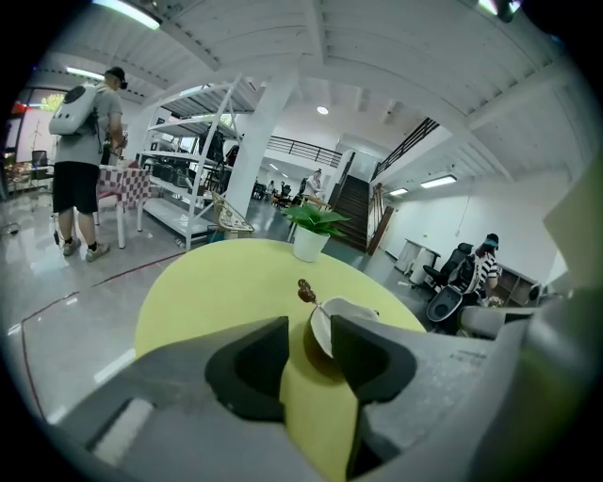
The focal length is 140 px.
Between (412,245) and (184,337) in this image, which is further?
(412,245)

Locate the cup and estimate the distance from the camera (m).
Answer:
[322,327], 0.142 m

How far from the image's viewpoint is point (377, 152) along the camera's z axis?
16.789ft

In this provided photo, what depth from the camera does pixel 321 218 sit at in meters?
0.378

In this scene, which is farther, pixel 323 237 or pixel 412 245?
pixel 412 245

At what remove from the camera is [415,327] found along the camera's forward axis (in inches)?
10.91

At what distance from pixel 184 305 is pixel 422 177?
4.331m

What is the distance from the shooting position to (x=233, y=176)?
1.513 m

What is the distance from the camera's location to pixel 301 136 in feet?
18.112

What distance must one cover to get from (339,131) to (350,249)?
551.8cm

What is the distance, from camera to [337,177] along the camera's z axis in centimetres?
311.7

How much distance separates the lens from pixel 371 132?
4.805 m

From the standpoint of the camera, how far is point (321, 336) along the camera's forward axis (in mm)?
131

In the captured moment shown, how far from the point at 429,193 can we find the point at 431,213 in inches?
28.08

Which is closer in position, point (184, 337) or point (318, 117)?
point (184, 337)

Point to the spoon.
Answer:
[306,291]

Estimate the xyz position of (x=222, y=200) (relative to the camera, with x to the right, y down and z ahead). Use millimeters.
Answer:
(-874, -456, 1385)

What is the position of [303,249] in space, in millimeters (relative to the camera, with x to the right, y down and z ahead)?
(0, 17, 411)

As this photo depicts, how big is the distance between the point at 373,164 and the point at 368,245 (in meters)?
4.366
